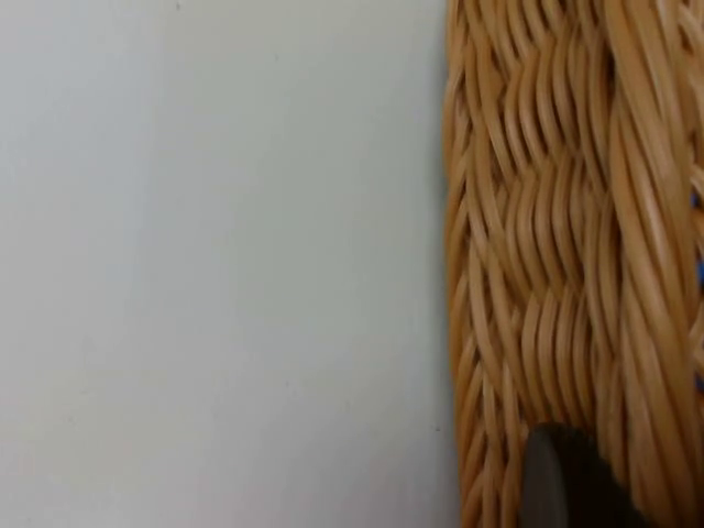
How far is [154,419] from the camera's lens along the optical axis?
0.475ft

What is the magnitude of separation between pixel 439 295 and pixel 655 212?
0.089 metres

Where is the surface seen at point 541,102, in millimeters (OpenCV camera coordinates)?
(37, -34, 134)

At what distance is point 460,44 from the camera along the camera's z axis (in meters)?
0.157

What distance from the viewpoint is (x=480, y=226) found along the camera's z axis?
14.2 cm

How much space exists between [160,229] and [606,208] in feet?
0.302

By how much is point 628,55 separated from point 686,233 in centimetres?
3.0

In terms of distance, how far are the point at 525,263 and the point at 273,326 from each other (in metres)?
0.063

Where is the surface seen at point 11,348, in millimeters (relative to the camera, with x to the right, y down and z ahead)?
(-66, 14, 131)

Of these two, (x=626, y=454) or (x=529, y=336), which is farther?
(x=529, y=336)

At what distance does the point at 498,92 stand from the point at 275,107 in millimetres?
55

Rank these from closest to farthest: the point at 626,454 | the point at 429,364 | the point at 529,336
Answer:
the point at 626,454
the point at 529,336
the point at 429,364

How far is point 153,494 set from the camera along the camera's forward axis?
5.64 inches

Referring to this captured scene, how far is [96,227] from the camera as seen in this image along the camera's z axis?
141 millimetres

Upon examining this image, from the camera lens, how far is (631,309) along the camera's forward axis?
0.105 metres

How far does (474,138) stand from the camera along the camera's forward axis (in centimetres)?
15.0

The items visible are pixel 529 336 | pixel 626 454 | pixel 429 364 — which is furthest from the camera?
pixel 429 364

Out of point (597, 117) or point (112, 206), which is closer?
point (597, 117)

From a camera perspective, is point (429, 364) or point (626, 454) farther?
point (429, 364)

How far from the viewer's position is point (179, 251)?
0.151 m

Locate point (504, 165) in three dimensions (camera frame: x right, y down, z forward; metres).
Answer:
(0.031, -0.023, 0.142)

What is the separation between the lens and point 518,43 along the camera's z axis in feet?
0.469
